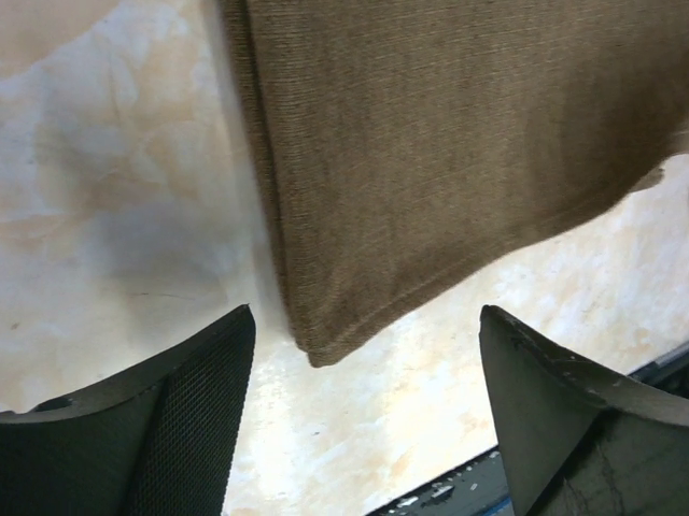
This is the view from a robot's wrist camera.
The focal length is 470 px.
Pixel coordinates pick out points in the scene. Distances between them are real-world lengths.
distance pixel 108,79 to pixel 622,68: 22 cm
farther from lens, pixel 108,79 or pixel 157,243: pixel 157,243
distance camera to pixel 0,228: 12 cm
pixel 496,133 camera distance: 19 cm
pixel 338,283 distance from viewpoint: 17 cm
pixel 267,228 z-depth: 16 cm
